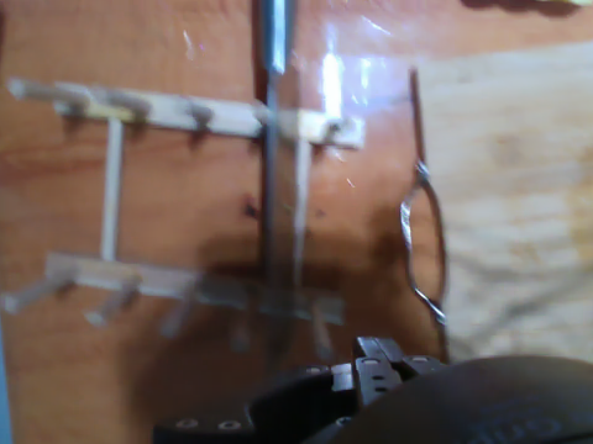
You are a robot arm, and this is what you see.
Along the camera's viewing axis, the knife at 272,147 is 30.2 cm out.
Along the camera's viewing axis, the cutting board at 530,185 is 38.6 cm out.
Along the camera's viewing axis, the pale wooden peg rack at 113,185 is 40.0 cm out.
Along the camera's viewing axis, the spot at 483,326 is 39.8 cm out.
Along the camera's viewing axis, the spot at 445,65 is 37.7 cm out.
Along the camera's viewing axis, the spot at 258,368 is 41.7 cm out.
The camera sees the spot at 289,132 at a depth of 34.7 cm.
